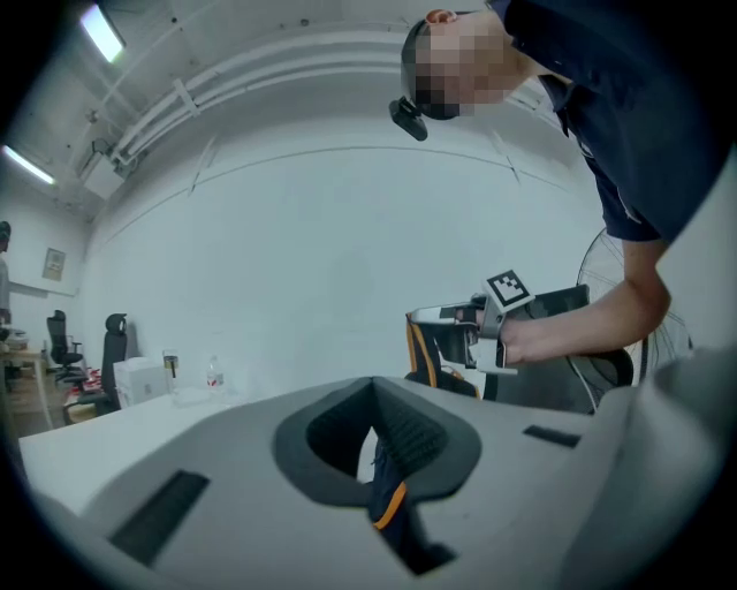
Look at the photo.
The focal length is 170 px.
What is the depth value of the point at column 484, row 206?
Roughly 86.7 cm
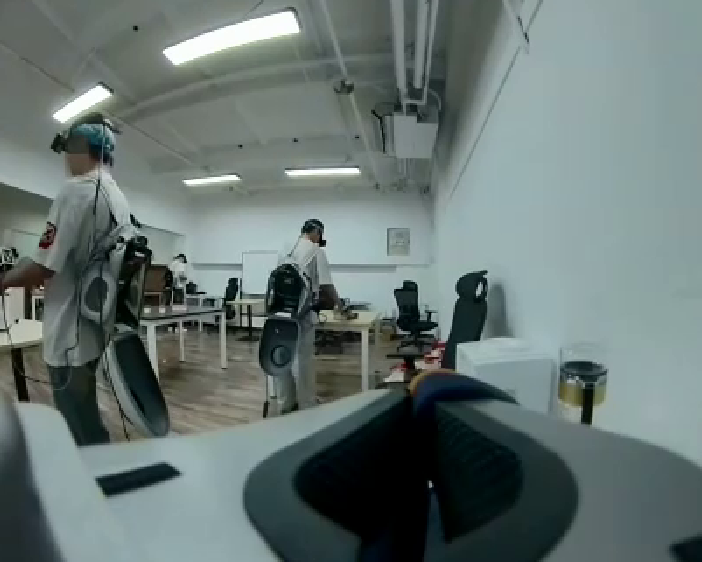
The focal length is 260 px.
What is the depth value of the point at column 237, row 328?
Roughly 574.3 cm
